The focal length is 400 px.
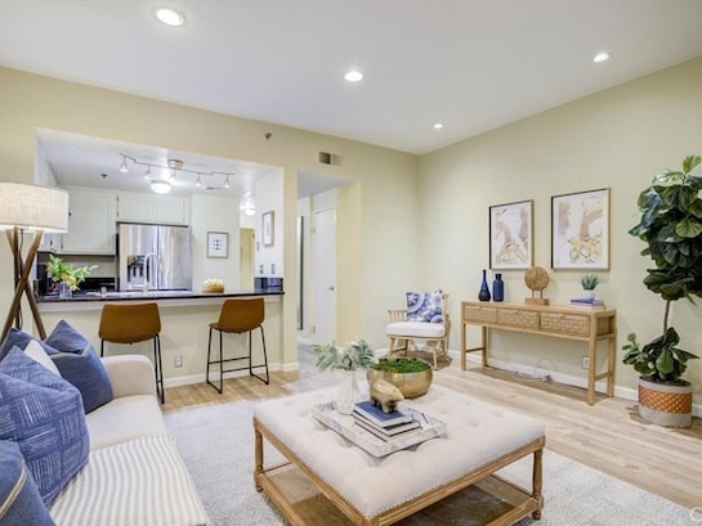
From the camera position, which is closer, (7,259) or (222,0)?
(222,0)

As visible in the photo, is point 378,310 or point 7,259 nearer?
point 7,259

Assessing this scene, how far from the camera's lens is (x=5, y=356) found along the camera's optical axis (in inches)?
63.1

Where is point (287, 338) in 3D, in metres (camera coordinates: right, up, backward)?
(-0.71, -0.86, -4.50)

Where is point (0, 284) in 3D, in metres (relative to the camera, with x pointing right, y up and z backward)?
(-2.73, -0.17, -3.11)

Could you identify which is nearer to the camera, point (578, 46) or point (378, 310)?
point (578, 46)

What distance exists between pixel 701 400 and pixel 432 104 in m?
3.36

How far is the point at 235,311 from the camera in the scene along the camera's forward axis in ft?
12.4

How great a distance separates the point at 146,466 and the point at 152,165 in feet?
12.6

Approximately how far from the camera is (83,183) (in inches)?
220

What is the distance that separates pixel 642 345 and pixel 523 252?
4.53ft

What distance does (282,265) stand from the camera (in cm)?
449

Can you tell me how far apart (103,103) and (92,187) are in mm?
2820

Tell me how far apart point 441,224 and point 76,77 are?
4.17 metres

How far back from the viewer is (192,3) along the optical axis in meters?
2.39

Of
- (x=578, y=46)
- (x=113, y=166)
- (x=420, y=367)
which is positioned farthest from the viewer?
(x=113, y=166)

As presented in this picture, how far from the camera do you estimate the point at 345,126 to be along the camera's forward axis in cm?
450

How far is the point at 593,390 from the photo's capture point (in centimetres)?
333

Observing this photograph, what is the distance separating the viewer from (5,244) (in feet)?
10.3

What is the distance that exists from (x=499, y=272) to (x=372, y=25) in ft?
9.89

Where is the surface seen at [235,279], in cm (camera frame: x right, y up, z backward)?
(-195, -28, -668)

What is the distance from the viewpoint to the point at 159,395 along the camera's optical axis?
3.63 meters

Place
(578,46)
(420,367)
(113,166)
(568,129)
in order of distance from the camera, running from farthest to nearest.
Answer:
1. (113,166)
2. (568,129)
3. (578,46)
4. (420,367)
